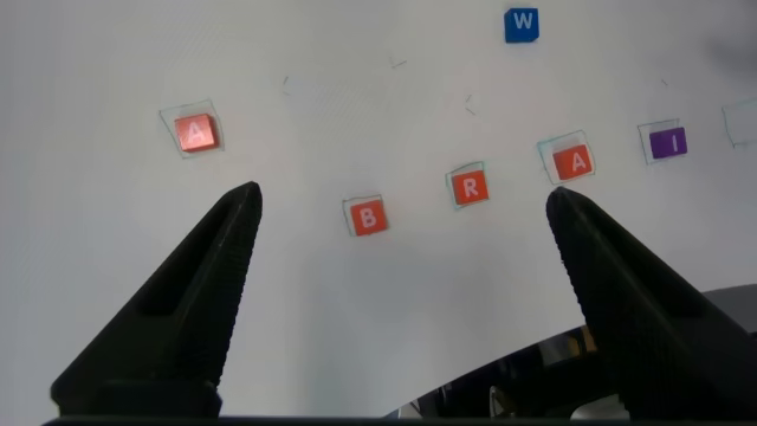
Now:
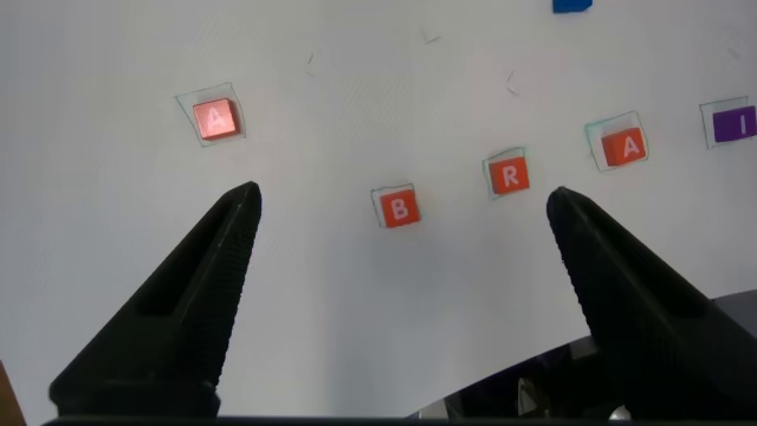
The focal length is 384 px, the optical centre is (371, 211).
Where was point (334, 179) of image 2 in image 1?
[307, 190]
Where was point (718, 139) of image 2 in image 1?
[655, 155]
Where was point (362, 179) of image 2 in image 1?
[334, 190]
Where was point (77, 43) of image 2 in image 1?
[65, 60]
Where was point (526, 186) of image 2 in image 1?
[486, 197]
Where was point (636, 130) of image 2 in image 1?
[583, 147]
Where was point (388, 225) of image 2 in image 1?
[358, 233]
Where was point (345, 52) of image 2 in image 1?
[319, 74]
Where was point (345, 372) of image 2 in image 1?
[318, 375]
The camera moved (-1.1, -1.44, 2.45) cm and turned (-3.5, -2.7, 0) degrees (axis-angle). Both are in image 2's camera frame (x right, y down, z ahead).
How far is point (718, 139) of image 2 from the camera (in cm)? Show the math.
In image 1: (655, 155)
Lens distortion: small
Without the rotation = (655, 155) rotated by (3.5, 2.7, 0) degrees = (687, 128)
Shift in x = 687 - 718 = -31 px
Pixels from centre = 687 - 371 = 316 px
Depth = (focal length * move right - pixels from centre * move ahead) / shift = (384 * (-1.1) - 316 * 2.45) / (-31) = (-422.4 - 774.2) / (-31) = -1196.6 / (-31) = 38.6 cm
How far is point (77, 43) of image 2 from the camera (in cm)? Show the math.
In image 1: (65, 60)
Lens distortion: small
Without the rotation = (65, 60) rotated by (3.5, 2.7, 0) degrees = (86, 38)
Shift in x = 86 - 77 = 9 px, too small to triangulate
Depth ~ 32.0 cm
